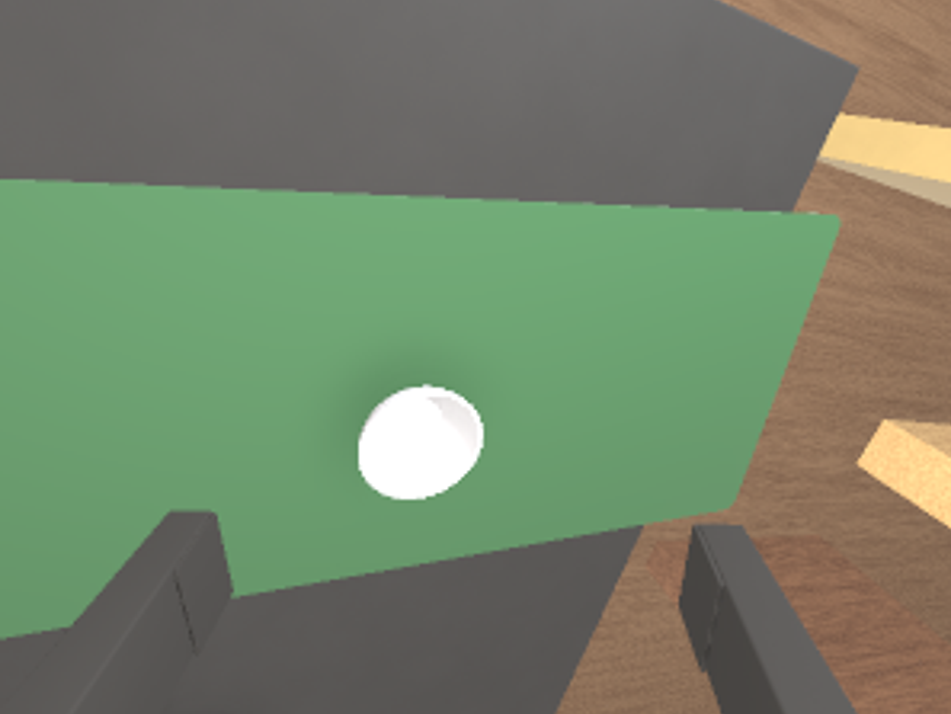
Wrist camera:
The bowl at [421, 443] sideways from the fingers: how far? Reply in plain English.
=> Roughly 46 millimetres left for the bowl.
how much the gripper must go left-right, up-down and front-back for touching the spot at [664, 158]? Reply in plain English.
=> You'd move 119 millimetres right, 56 millimetres up and 334 millimetres forward.
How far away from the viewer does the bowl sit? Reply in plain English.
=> 450 millimetres.
